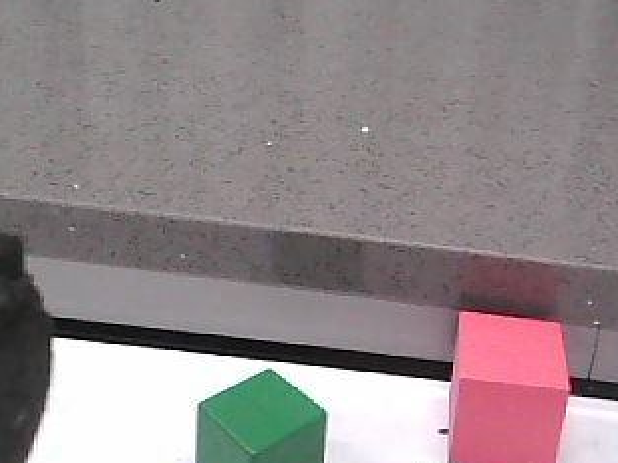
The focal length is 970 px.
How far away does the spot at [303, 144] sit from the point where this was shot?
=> about 26.7 inches
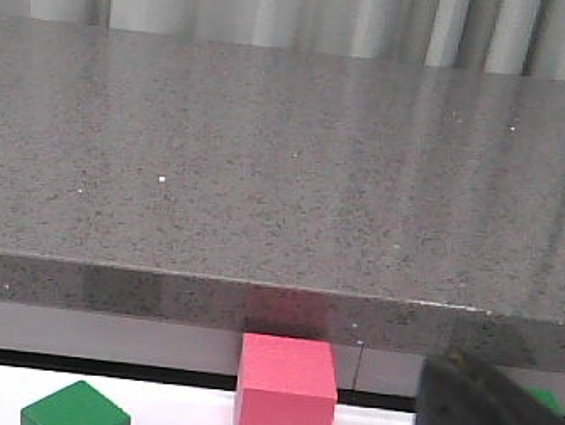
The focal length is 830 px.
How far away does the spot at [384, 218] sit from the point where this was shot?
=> about 27.2 inches
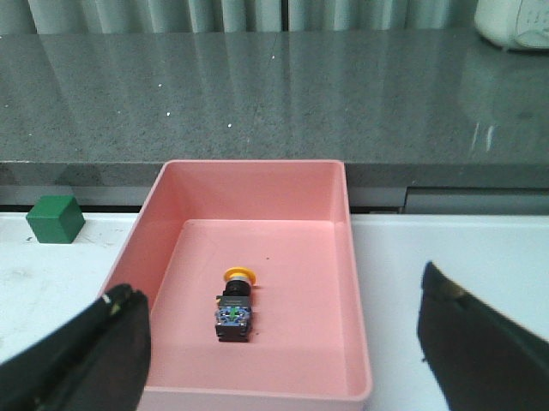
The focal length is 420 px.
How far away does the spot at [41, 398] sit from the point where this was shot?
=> about 2.7 inches
